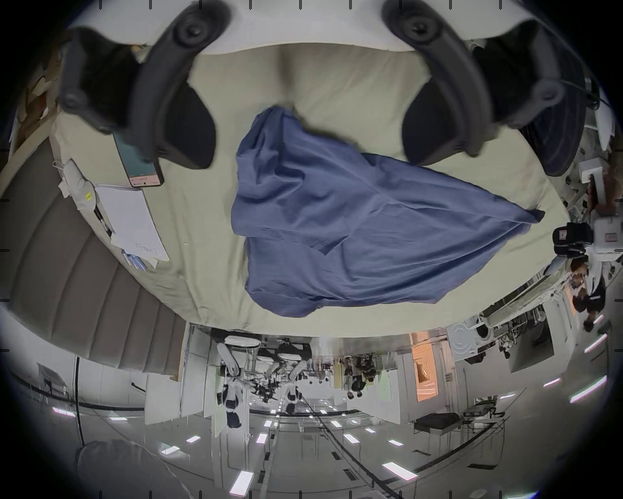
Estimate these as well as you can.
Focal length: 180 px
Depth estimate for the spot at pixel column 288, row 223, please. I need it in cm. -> 25.8 centimetres.
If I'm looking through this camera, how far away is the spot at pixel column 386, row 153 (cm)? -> The spot at pixel column 386, row 153 sits about 19.1 centimetres away.
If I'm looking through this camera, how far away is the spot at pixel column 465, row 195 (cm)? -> Looks like 21.3 centimetres.
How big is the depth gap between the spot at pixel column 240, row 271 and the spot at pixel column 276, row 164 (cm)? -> Close to 22.4 centimetres.
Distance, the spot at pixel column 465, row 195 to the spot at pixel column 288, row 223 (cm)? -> Just about 28.0 centimetres.
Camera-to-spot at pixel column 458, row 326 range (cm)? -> Roughly 211.9 centimetres from the viewpoint.
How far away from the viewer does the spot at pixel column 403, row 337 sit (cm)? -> Maybe 394.5 centimetres.
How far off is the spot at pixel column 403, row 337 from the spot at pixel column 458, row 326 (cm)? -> I get 208.1 centimetres.
